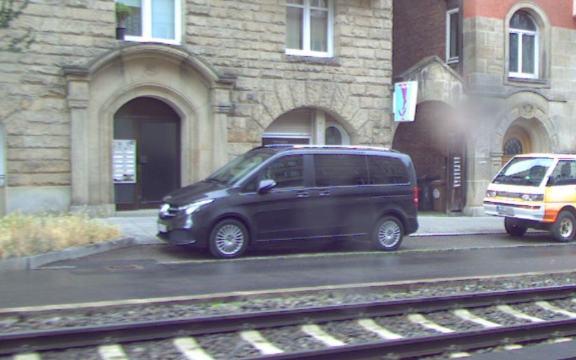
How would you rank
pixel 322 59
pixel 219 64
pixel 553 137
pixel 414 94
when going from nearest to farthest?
pixel 219 64 < pixel 322 59 < pixel 414 94 < pixel 553 137

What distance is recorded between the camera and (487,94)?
20.3 metres

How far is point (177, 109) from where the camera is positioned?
16.5 metres

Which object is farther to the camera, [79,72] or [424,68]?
[424,68]

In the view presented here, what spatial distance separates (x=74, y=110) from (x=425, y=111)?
11362mm

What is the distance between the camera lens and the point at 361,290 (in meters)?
8.02

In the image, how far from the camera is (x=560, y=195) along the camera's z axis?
15293 mm

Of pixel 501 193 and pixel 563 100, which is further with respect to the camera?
pixel 563 100

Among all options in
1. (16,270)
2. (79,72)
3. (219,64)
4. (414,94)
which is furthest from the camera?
(414,94)

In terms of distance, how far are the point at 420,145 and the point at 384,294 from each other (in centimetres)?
1514

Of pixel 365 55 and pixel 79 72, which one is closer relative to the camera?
pixel 79 72

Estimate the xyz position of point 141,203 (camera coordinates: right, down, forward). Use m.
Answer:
(-3.31, 0.51, 16.13)

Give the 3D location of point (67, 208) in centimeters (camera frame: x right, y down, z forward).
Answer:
(-386, 48, 1254)

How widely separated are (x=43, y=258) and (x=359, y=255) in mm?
4813

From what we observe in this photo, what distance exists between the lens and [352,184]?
12680mm

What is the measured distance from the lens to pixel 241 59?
16.7 metres

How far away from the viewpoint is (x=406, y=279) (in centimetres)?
860

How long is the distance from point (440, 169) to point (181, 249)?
1171 centimetres

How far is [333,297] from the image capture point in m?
7.70

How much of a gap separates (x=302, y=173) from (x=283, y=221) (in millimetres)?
877

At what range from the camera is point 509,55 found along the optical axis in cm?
2326

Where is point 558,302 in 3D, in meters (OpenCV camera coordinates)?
(3.30, 1.44, 8.21)

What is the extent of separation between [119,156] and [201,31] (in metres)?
3.34
